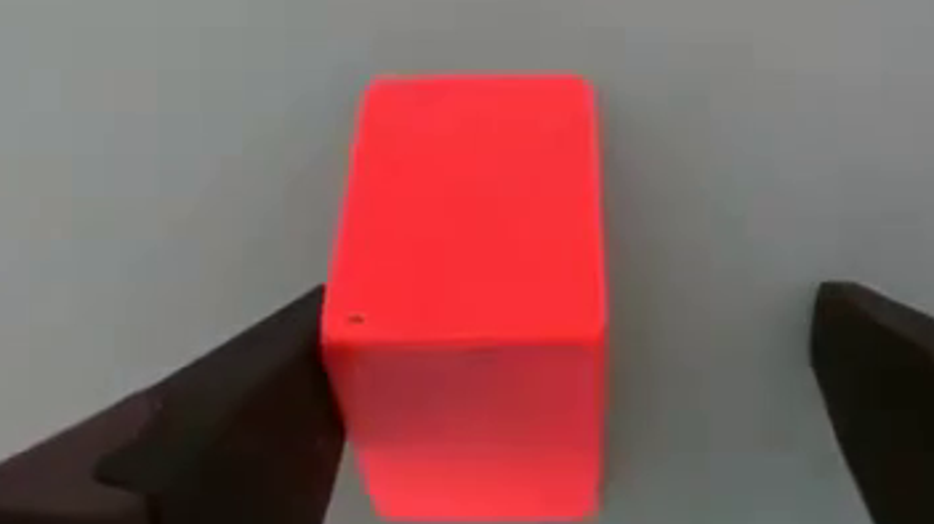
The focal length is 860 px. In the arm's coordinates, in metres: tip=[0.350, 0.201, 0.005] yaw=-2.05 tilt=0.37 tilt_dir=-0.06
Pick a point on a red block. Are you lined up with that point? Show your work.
Red block: at (474, 262)
Going straight down, the gripper lands at: (584, 313)
Offset right in the image ≈ -0.010 m
Offset up in the image ≈ 0.010 m
Image right, in the arm's axes = (cos(yaw), sin(yaw)) = (cos(-2.05), sin(-2.05)) = (-0.461, -0.887)
Image up, in the arm's axes = (-sin(yaw), cos(yaw)) = (0.887, -0.461)
Move = offset right · image right + offset up · image up = -0.010 · (-0.461, -0.887) + 0.010 · (0.887, -0.461) = (0.013, 0.004) m
Goal = tip + move = (0.350, 0.201) + (0.013, 0.004) = (0.363, 0.205) m
Length of the move = √(0.013² + 0.004²) = 0.014 m
Lined up (within 0.02 m)? 0.014 < 0.02, so yes
